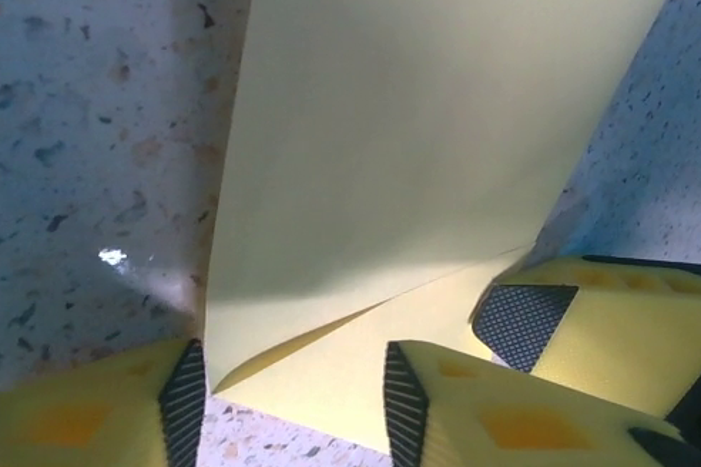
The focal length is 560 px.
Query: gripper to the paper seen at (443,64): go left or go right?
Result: right
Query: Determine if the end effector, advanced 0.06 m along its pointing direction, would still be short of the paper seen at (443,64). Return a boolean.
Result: false
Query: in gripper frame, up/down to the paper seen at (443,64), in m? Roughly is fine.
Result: 0.04 m up
